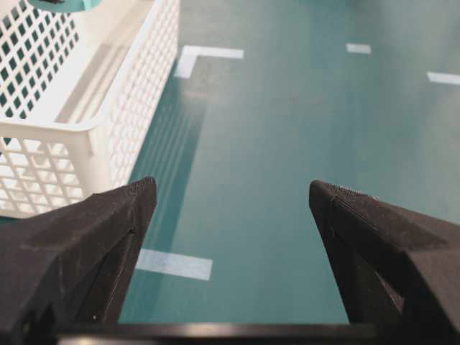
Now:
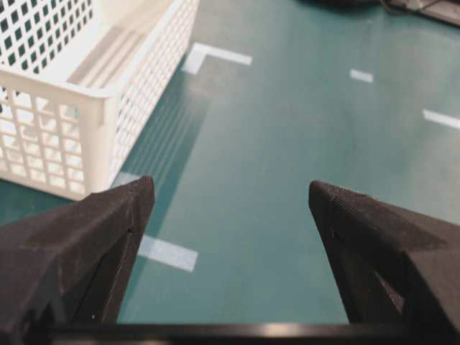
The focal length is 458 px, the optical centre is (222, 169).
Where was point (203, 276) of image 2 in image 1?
[220, 283]
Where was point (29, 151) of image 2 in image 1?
[30, 189]
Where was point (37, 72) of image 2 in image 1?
[32, 105]
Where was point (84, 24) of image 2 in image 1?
[71, 47]
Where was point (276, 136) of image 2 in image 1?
[277, 127]
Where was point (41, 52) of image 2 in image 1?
[32, 86]
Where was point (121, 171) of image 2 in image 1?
hidden
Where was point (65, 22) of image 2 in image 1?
[51, 51]
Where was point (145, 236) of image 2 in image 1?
[158, 252]
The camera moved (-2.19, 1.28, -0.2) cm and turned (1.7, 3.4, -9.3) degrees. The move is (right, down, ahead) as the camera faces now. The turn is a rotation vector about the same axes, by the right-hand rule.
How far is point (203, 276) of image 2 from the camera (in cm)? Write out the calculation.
Same point in image 1: (220, 283)
Lens distortion: small
Corrected for the turn = (220, 283) rotated by (-1.7, -3.4, 9.3) degrees = (173, 294)
Parallax in x = 173 - 203 = -30 px
Pixels from centre = 173 - 222 = -49 px
Depth = (focal length * move right - pixels from centre * move ahead) / parallax = (458 * (-2.19) - (-49) * (-0.2)) / (-30) = (-1003.02 - 9.8) / (-30) = -1012.82 / (-30) = 33.8 cm
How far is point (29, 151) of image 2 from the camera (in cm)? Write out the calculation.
Same point in image 1: (30, 189)
Lens distortion: small
Corrected for the turn = (30, 189) rotated by (-1.7, -3.4, 9.3) degrees = (-5, 169)
Parallax in x = -5 - 29 = -34 px
Pixels from centre = -5 - 222 = -227 px
Depth = (focal length * move right - pixels from centre * move ahead) / parallax = (458 * (-2.19) - (-227) * (-0.2)) / (-34) = (-1003.02 - 45.4) / (-34) = -1048.42 / (-34) = 30.8 cm
